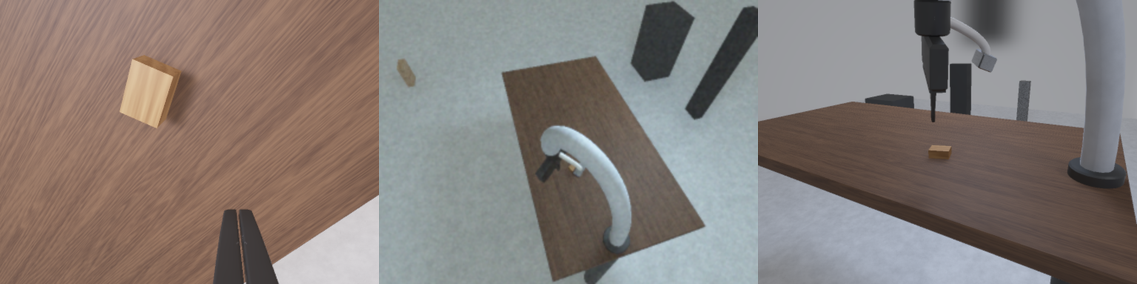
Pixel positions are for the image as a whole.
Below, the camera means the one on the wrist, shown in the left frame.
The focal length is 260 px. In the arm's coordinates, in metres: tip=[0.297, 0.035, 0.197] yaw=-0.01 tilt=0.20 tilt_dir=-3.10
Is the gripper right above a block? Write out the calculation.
Block: pixel (149, 90)
Where the gripper would land: (253, 120)
Offset right in the picture ≈ -0.076 m
Offset up in the picture ≈ 0.023 m
Picture right, in the arm's axes = (cos(yaw), sin(yaw)) = (cos(-0.01), sin(-0.01)) = (1.000, -0.010)
Picture up, in the arm's axes = (-sin(yaw), cos(yaw)) = (0.010, 1.000)
Move = offset right * picture right + offset up * picture up = -0.076 * (1.000, -0.010) + 0.023 * (0.010, 1.000) = (-0.076, 0.024) m
Target = tip + move = (0.297, 0.035) + (-0.076, 0.024) = (0.221, 0.059) m
Length of the move = sqrt((-0.076)^2 + 0.024^2) = 0.080 m
Lined up (within 0.02 m)? 0.080 >= 0.02, so no
